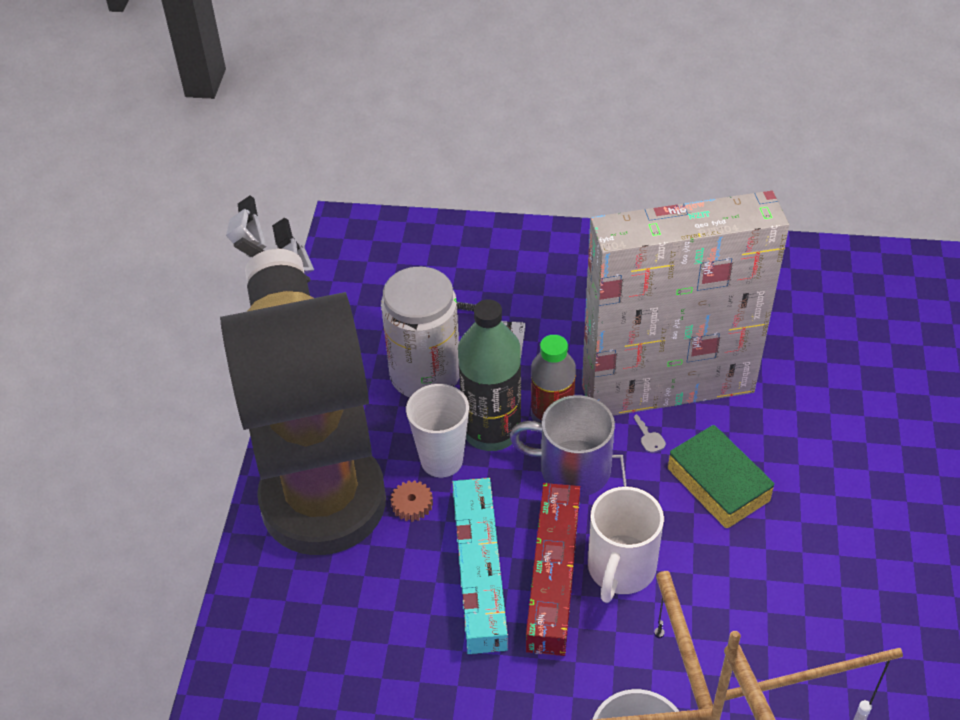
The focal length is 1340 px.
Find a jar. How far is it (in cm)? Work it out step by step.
Location: (420, 329)
Edges: (414, 267), (428, 384)
Apparent size = sqrt((428 - 414)**2 + (384 - 267)**2) = 118 px
True size ~ 14.1 cm
Depth = focal length * true size / apparent size = 1340 * 14.1 / 118 = 160.1 cm
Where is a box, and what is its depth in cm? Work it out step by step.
Location: (680, 301)
Edges: (585, 318), (775, 290)
Apparent size = sqrt((775 - 585)**2 + (318 - 290)**2) = 192 px
True size ~ 21.0 cm
Depth = focal length * true size / apparent size = 1340 * 21.0 / 192 = 146.6 cm
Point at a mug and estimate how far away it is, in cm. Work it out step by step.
Location: (625, 527)
Edges: (622, 593), (629, 487)
Apparent size = sqrt((629 - 622)**2 + (593 - 487)**2) = 106 px
True size ~ 11.4 cm
Depth = focal length * true size / apparent size = 1340 * 11.4 / 106 = 144.1 cm
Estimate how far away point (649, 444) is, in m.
1.555
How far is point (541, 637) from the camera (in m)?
1.361
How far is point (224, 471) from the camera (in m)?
2.515
